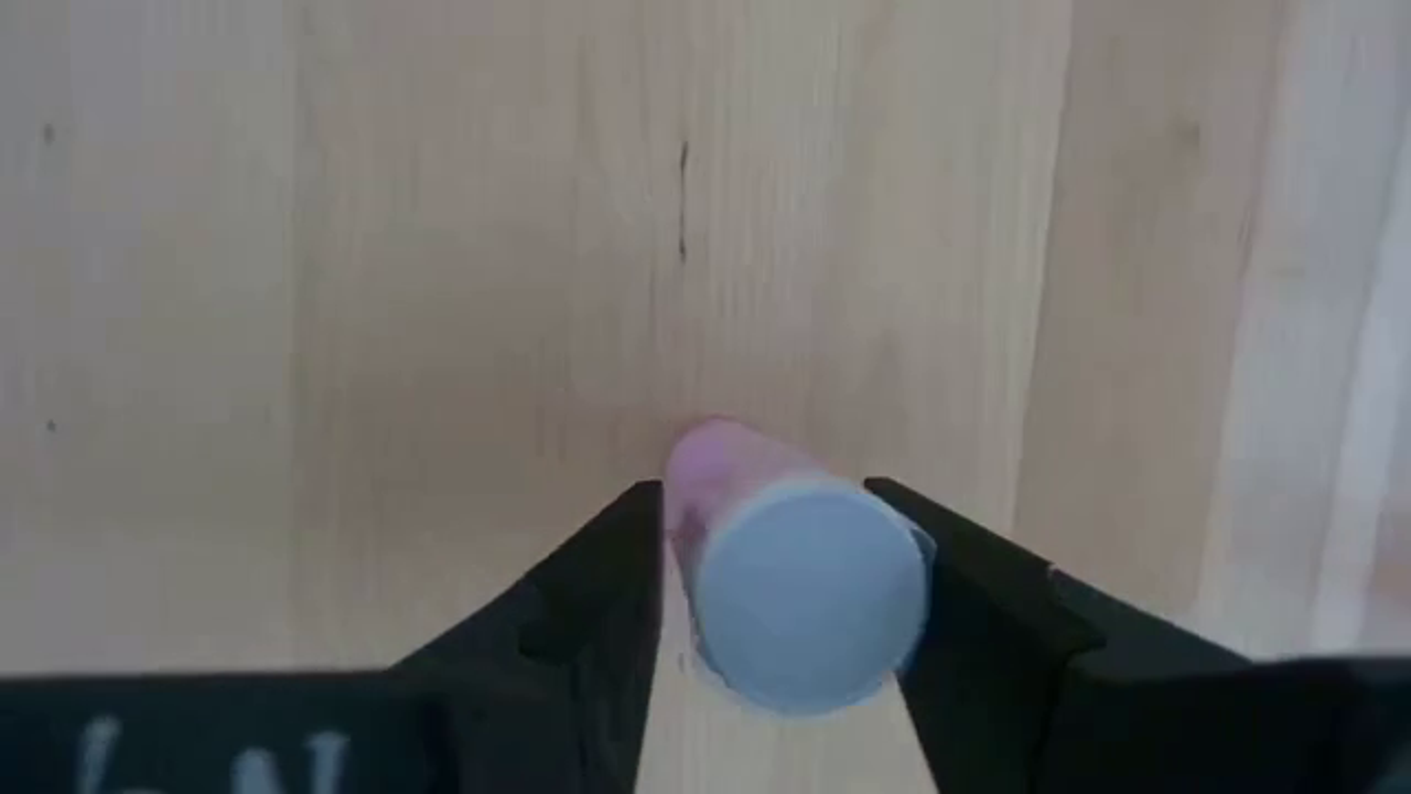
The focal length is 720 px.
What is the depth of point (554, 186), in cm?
12.9
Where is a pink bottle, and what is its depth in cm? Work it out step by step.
Position in the image: (805, 561)
Endpoints: (719, 671), (836, 476)
Size in the image = sqrt((836 - 719)**2 + (671 - 476)**2) = 227 px
Physical size ~ 2.4 cm
Depth = focal length * physical size / size in the image = 720 * 2.4 / 227 = 7.6 cm
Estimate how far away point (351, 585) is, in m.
0.13
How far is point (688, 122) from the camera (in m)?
0.13
